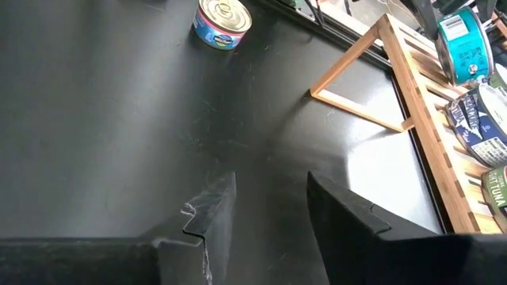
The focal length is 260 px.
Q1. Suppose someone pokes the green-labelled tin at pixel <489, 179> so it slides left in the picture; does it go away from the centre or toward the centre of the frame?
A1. toward the centre

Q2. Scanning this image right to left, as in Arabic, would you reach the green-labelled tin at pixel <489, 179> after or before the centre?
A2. before

